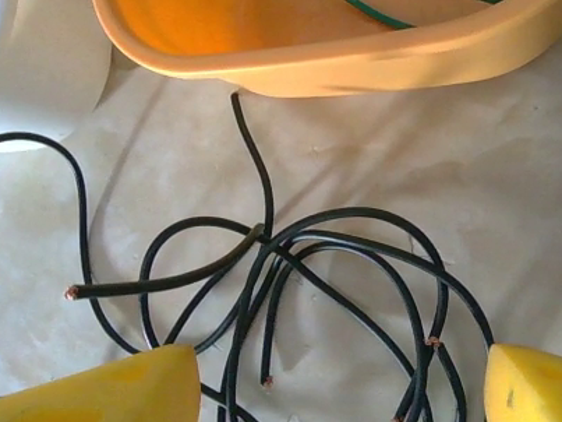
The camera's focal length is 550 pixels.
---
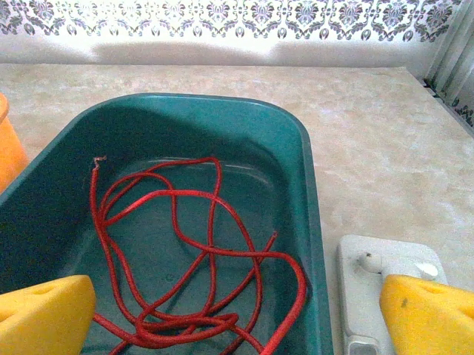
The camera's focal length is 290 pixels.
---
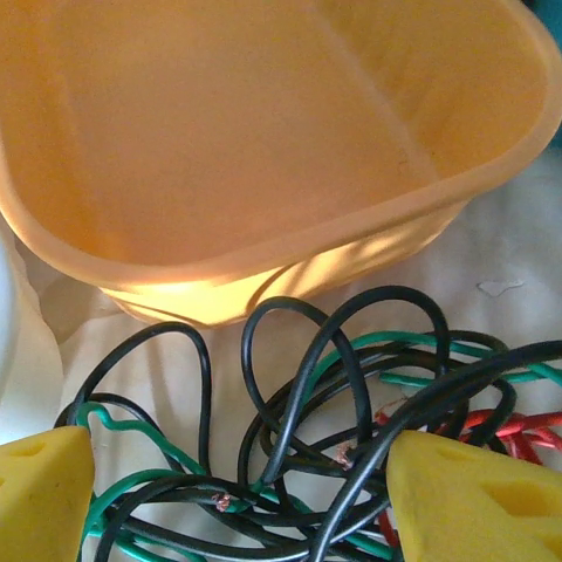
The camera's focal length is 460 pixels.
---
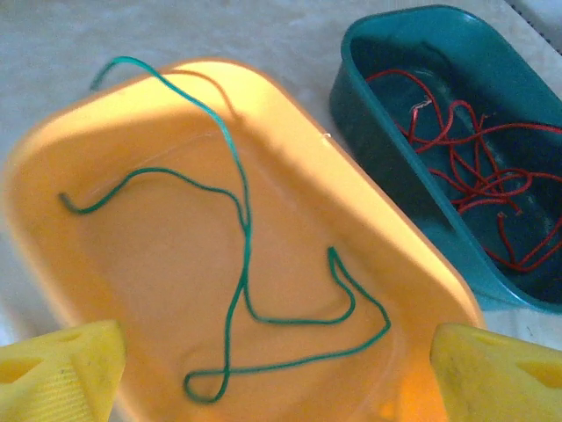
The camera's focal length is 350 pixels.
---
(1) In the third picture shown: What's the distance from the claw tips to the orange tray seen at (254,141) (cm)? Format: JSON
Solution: {"result_cm": 14.6}
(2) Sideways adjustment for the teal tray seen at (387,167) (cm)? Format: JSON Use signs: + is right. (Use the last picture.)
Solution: {"right_cm": 7.7}
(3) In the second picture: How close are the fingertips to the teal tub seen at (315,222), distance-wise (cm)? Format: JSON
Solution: {"result_cm": 6.2}
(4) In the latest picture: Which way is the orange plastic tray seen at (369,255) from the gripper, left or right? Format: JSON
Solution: {"result": "right"}
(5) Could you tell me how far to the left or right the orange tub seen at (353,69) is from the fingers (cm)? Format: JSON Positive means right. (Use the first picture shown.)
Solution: {"right_cm": 0.4}
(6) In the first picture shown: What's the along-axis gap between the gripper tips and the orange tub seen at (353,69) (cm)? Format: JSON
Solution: {"result_cm": 7.6}
